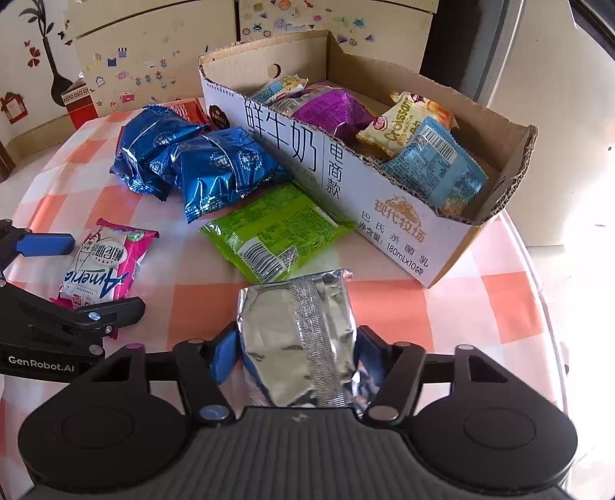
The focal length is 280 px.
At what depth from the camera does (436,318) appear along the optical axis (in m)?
0.17

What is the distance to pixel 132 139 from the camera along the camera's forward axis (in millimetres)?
193

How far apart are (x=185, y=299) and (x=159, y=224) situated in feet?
0.24

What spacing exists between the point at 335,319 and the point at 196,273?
104mm

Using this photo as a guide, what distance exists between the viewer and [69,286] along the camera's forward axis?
0.512ft

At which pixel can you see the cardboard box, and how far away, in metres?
(369, 200), 0.168 metres

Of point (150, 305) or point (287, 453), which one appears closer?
point (287, 453)

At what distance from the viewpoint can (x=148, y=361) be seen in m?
0.08

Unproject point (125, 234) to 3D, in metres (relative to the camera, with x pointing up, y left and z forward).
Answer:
(0.020, 0.122, 0.175)

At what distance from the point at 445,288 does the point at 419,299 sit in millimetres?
23

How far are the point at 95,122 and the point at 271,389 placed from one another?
48.1 centimetres

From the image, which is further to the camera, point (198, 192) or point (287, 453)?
point (198, 192)

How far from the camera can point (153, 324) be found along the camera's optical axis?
16.2 cm

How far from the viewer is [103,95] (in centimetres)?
32.5

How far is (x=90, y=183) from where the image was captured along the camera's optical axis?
0.783 feet

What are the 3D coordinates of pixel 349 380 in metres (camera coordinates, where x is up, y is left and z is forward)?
(-0.050, -0.021, 0.113)

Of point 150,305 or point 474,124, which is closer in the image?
point 150,305

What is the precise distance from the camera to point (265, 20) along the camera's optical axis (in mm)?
272
